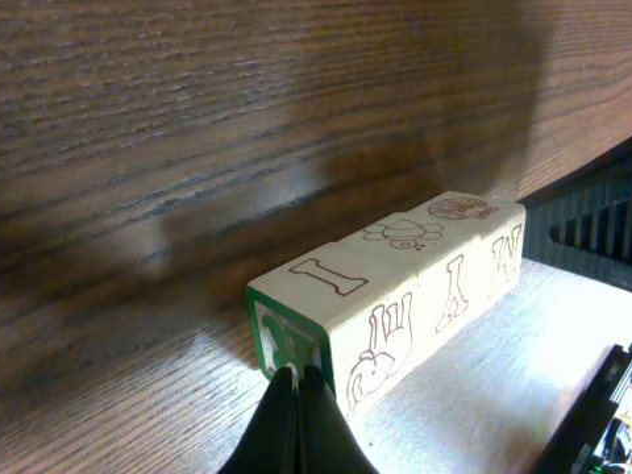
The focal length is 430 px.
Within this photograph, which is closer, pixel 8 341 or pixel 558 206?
pixel 8 341

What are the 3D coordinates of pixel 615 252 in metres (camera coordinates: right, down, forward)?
(0.107, 0.005, 0.155)

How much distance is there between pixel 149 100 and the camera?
80mm

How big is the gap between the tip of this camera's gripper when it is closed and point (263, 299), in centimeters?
2.1

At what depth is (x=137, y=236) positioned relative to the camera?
8.4cm

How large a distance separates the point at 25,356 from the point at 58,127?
0.136ft

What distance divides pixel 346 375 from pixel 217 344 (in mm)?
34

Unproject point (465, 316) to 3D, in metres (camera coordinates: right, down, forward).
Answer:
(0.043, 0.023, 0.124)

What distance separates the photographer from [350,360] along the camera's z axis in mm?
91

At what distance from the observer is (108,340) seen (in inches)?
3.34

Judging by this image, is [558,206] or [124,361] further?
[558,206]

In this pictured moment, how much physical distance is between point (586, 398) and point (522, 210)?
16.11 inches

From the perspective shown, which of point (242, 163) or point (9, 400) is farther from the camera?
point (242, 163)

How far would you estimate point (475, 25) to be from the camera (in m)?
0.151

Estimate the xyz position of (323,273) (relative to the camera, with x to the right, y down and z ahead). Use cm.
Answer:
(0.2, 0.9, 10.6)

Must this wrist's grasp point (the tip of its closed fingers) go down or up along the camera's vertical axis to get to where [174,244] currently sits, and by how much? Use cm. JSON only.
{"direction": "up", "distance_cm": 3.2}

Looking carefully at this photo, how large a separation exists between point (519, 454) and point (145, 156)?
35.5cm

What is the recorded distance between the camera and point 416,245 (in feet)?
0.384

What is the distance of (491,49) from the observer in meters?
0.162

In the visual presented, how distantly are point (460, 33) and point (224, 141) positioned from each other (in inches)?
3.90

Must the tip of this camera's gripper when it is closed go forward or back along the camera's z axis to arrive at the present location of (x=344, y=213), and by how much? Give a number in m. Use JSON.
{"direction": "forward", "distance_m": 0.031}

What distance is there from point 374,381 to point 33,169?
0.081 metres

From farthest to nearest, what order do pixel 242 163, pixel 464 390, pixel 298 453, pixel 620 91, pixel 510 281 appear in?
pixel 620 91 → pixel 464 390 → pixel 510 281 → pixel 242 163 → pixel 298 453

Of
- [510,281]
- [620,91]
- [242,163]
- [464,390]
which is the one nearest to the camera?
[242,163]

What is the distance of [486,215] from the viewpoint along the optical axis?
0.435 ft

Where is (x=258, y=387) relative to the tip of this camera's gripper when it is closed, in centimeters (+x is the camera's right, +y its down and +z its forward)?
(-1.2, 0.8, 2.3)

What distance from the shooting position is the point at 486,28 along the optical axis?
6.15 inches
